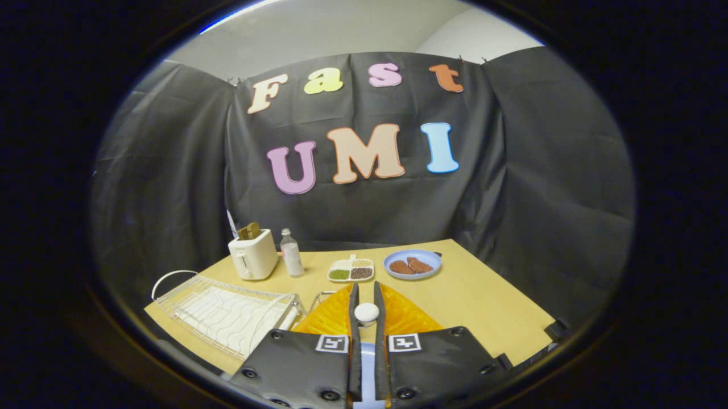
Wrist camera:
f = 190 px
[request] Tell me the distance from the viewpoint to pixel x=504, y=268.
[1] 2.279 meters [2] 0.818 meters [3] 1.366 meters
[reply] 2
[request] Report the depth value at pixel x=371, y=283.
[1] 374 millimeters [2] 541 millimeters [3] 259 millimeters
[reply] 2
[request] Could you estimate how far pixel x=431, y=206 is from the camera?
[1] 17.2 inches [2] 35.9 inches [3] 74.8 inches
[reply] 2
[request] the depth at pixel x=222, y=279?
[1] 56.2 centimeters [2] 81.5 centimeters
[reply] 1
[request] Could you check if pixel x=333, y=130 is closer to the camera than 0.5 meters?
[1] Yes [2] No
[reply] 2
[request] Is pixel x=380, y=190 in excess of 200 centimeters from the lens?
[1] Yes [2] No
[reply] 2
